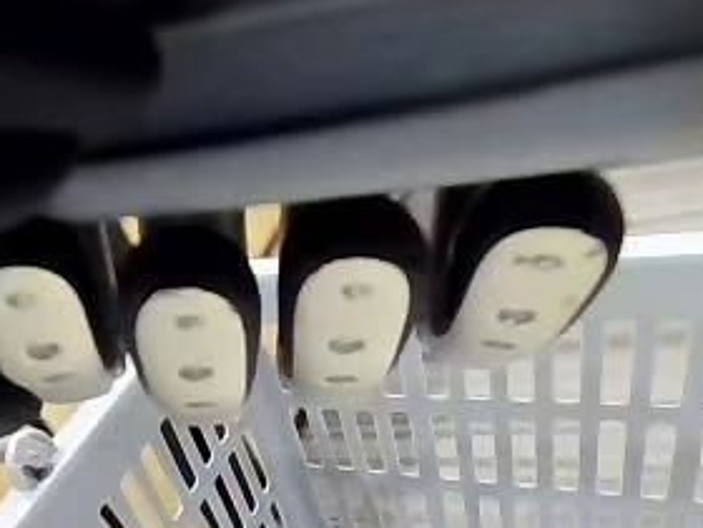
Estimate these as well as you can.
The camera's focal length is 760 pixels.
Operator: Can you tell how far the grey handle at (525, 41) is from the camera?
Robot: ~0.07 m
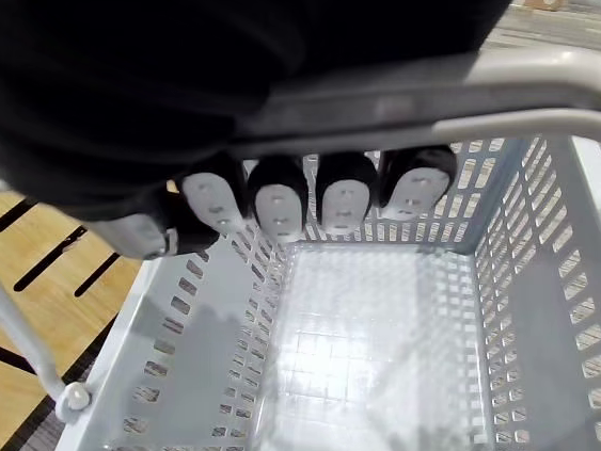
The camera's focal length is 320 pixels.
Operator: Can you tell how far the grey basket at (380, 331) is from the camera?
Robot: ~0.34 m
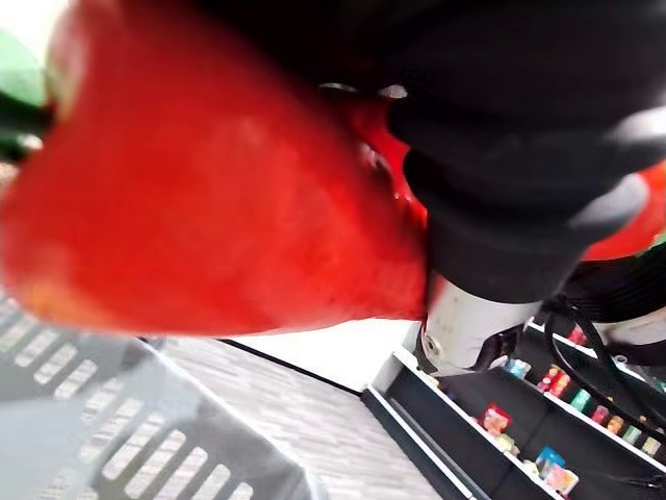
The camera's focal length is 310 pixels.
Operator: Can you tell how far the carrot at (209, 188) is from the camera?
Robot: ~0.06 m
